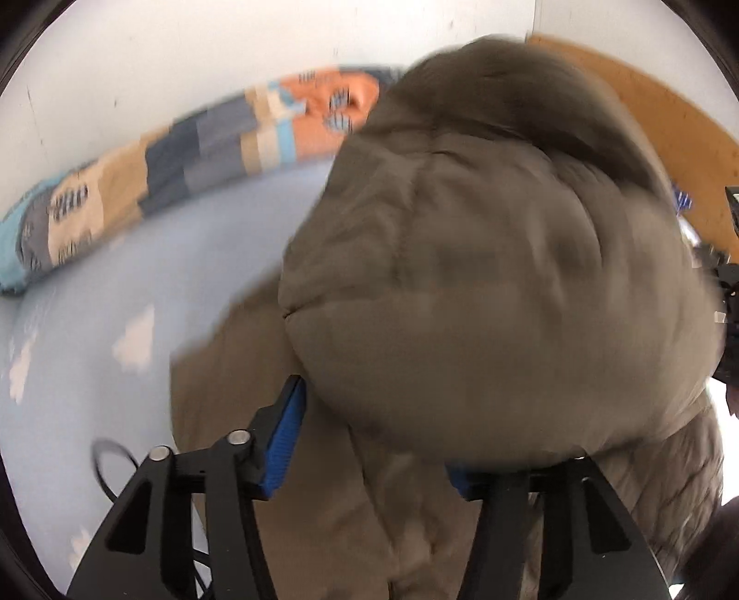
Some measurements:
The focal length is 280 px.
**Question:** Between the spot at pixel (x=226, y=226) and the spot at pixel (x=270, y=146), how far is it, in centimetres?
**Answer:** 16.5

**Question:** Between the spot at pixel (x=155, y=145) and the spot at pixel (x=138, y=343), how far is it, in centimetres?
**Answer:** 37.5

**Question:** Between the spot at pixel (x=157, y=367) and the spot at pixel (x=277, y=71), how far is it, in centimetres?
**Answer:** 86.8

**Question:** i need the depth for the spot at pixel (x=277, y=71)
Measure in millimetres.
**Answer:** 611

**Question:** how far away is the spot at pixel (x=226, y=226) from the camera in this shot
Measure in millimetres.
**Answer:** 375

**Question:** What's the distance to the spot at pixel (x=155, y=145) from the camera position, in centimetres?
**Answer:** 35.2

